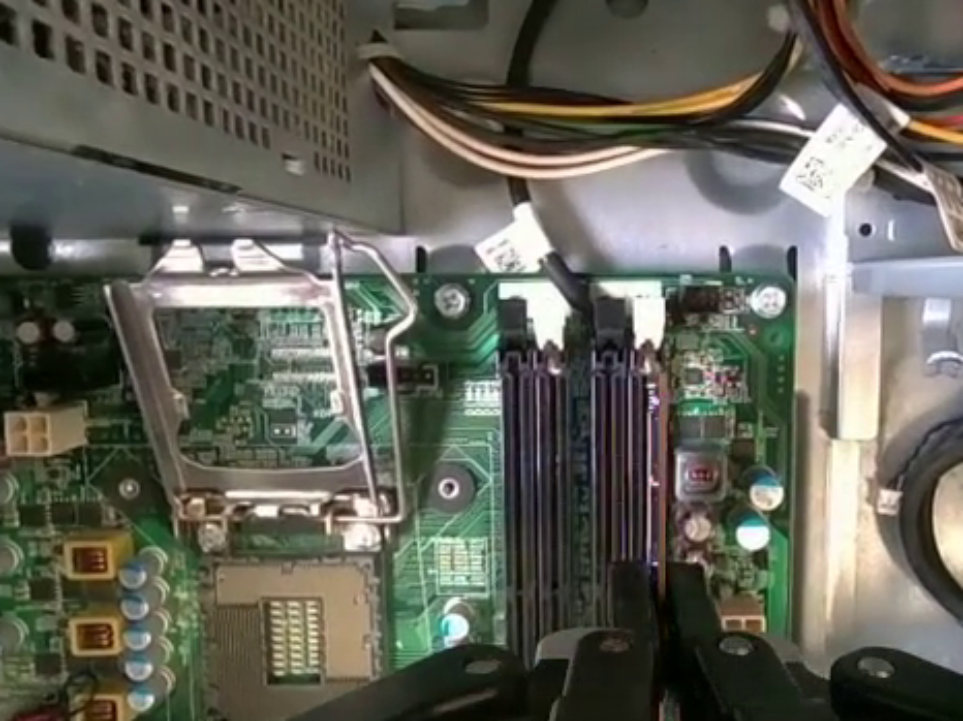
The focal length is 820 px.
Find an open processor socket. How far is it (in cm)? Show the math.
Pixel: (290, 635)
Endpoints: (205, 642), (377, 642)
Apparent size = 377 - 205 = 172 px
Real size: about 4.1 cm
Distance from the camera = focal length * real size / apparent size = 820 * 4.1 / 172 = 19.5 cm
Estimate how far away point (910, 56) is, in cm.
17.1
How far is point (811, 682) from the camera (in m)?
0.109
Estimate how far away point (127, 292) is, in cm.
16.2
